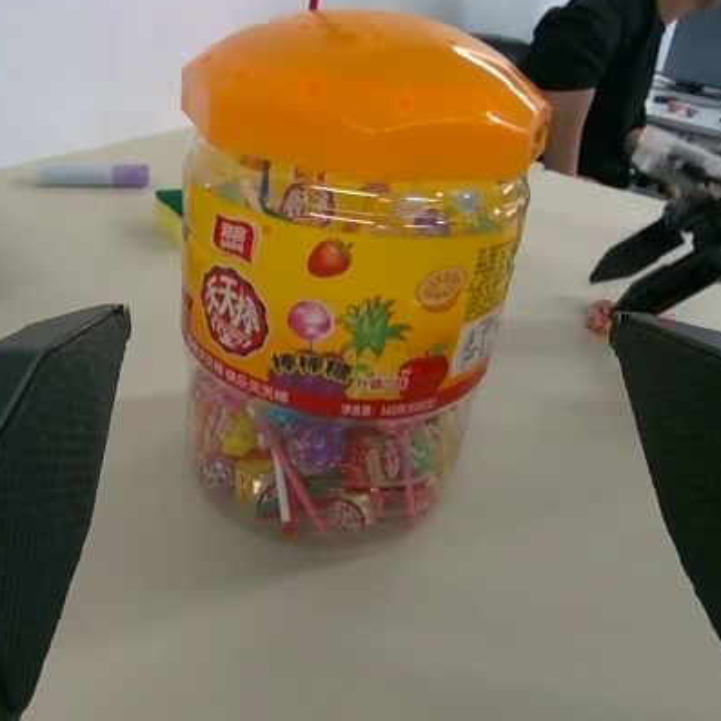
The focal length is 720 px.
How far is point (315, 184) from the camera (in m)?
0.202
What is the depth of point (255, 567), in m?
0.249
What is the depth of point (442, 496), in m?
0.289
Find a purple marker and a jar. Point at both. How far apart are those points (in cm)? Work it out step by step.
Purple marker: pixel (59, 175), depth ≈ 59.9 cm
Jar: pixel (365, 149), depth ≈ 19.4 cm
Difference across the image ≈ 24.2 cm
Depth difference = 59.9 - 19.4 = 40.5 cm
Total distance = sqrt(difference across the image^2 + depth difference^2) = sqrt(24.2^2 + 40.5^2) = 47.2 cm
